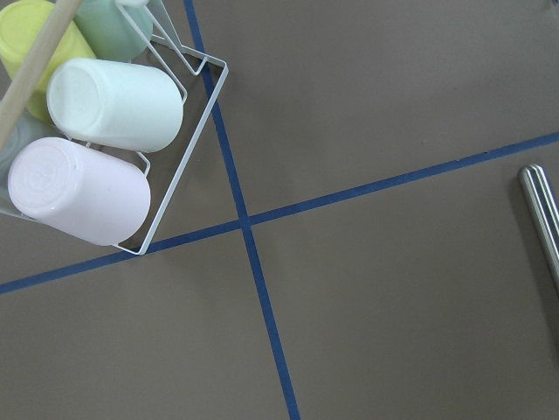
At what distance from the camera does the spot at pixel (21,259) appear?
The depth is 428 millimetres.
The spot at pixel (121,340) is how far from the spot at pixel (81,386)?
They're about 59 millimetres apart.
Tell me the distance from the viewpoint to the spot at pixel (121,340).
411 millimetres or so.
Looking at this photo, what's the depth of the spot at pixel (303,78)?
Maybe 449 millimetres.
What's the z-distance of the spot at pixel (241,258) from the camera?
420 millimetres or so.
